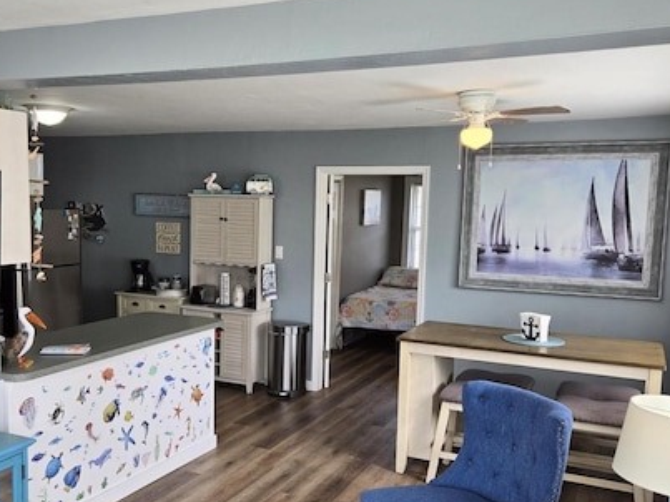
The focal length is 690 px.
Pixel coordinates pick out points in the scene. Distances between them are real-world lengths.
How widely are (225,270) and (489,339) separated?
2.95 metres

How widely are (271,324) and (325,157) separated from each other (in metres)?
1.52

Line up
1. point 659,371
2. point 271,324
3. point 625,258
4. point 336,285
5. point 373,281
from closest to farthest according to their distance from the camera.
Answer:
point 659,371
point 625,258
point 271,324
point 336,285
point 373,281

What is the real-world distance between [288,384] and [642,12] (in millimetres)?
4549

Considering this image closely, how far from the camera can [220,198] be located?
608cm

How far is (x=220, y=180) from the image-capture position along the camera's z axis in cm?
635

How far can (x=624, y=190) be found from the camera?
5.06m

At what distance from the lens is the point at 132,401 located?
12.3 ft

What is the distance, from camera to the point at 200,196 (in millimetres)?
6159

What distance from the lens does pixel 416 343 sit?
165 inches

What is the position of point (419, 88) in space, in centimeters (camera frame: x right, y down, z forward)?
(46, -88, 383)

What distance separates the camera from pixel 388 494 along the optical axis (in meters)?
3.00

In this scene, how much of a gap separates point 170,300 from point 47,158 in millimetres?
2246

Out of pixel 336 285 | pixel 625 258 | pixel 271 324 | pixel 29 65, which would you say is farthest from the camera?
pixel 336 285

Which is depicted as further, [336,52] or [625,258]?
[625,258]

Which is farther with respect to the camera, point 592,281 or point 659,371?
point 592,281

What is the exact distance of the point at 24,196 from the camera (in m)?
3.19

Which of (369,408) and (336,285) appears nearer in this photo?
(369,408)

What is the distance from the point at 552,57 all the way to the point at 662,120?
7.68ft

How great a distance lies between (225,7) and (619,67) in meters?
1.92

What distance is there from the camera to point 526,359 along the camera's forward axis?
3975mm

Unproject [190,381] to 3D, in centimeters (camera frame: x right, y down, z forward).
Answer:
(-91, 82, 425)

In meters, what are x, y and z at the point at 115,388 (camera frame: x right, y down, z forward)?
(-1.18, 0.74, 3.63)
